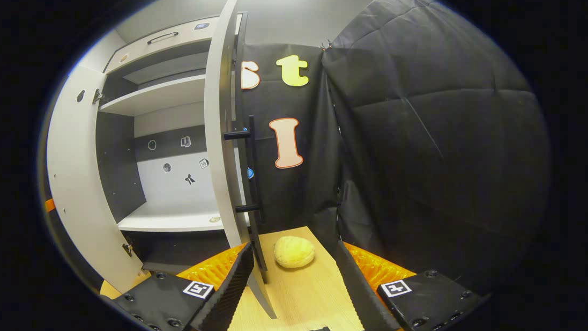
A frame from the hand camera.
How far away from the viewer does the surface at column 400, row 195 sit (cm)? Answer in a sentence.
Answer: From where the picture was taken, the surface at column 400, row 195 is about 53.0 centimetres away.
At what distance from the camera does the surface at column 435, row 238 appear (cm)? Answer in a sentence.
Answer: The surface at column 435, row 238 has a depth from the camera of 35.6 centimetres.
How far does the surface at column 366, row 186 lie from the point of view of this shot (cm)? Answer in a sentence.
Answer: The estimated depth of the surface at column 366, row 186 from the camera is 75.9 centimetres.
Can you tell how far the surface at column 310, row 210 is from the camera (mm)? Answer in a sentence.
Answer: The camera is separated from the surface at column 310, row 210 by 1004 millimetres.
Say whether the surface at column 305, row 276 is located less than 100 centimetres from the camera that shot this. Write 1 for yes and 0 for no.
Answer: 1
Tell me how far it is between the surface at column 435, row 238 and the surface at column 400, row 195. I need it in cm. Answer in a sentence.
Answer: Measured in 3D, the distance from the surface at column 435, row 238 to the surface at column 400, row 195 is 22.8 centimetres.
